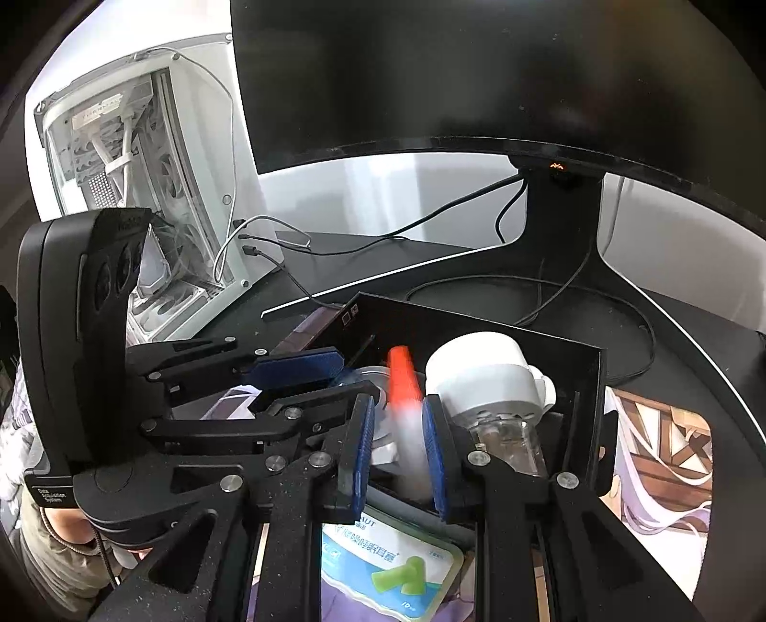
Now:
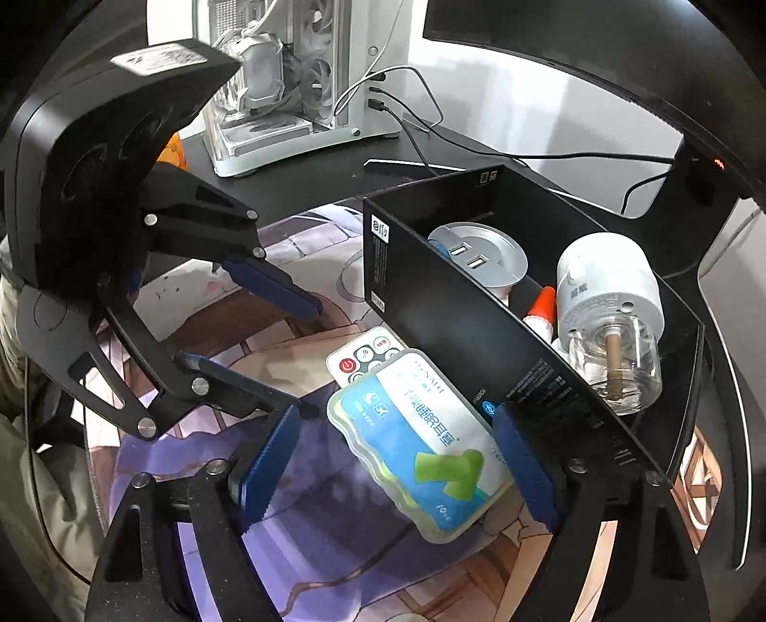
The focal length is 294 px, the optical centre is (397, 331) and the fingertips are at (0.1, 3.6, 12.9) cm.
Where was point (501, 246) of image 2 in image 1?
[380, 381]
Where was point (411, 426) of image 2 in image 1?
[359, 557]
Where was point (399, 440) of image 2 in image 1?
[355, 570]
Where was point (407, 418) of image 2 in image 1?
[354, 553]
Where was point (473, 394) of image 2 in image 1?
[396, 516]
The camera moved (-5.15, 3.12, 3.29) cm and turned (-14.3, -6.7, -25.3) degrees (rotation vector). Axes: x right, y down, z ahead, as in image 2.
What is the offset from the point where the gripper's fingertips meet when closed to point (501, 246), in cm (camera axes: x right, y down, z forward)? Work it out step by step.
Same point in image 1: (380, 381)
Lens distortion: too large to triangulate
Depth ≈ 15.5 cm
Right of the camera ≈ 6.0 cm
Down from the camera ≈ -4.8 cm
From the fingertips = (right, down, depth) − fingertips = (6.0, -4.8, 15.5) − (0.1, 3.6, 12.9) = (5.9, -8.4, 2.6) cm
If I closed now, would that point be between the fingertips? no
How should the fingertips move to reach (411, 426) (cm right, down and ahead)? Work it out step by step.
Same point in image 1: (359, 557)
Lens distortion: too large to triangulate
Depth ≈ 11.4 cm
Right of the camera = (x − centre x) × depth ÷ focal length = (411 − 397) × 11.4 ÷ 294 = 0.5 cm
Down from the camera = (y − centre y) × depth ÷ focal length = (426 − 331) × 11.4 ÷ 294 = 3.7 cm
From the fingertips = (right, down, depth) − fingertips = (0.5, 3.7, 11.4) − (0.1, 3.6, 12.9) = (0.4, 0.1, -1.5) cm
If I closed now, would that point be between the fingertips? yes
